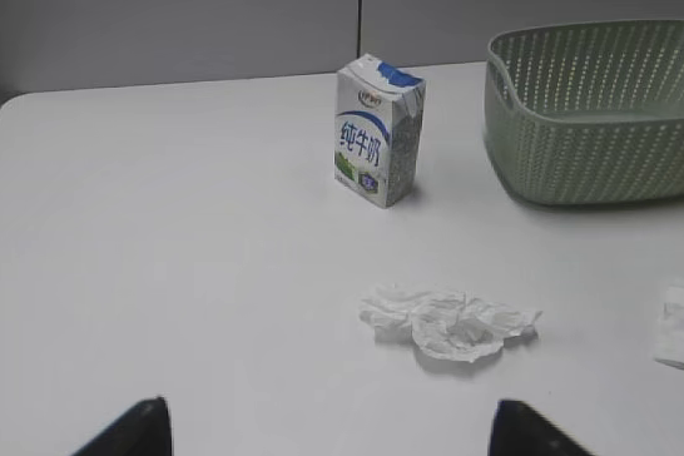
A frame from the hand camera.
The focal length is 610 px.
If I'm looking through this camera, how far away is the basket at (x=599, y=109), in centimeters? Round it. 61 cm
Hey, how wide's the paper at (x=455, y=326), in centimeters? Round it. 5 cm
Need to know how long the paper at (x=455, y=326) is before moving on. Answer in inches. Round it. 4 in
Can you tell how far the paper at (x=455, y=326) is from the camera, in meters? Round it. 0.42 m
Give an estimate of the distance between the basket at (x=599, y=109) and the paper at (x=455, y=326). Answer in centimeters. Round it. 33 cm
